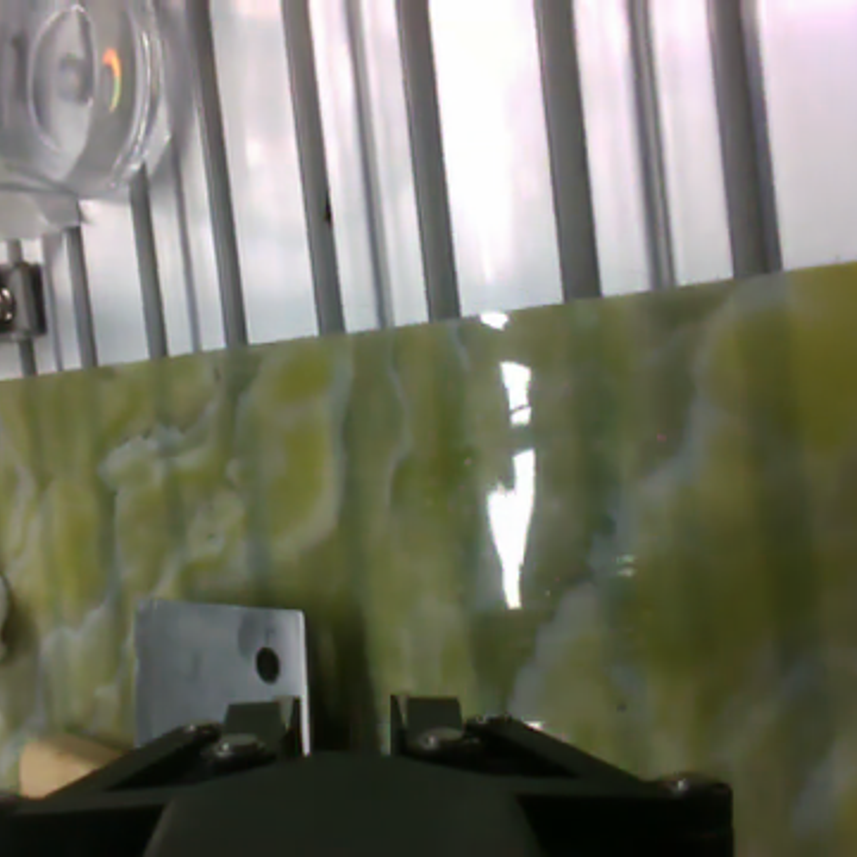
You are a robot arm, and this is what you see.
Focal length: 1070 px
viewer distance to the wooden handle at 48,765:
15.2 inches
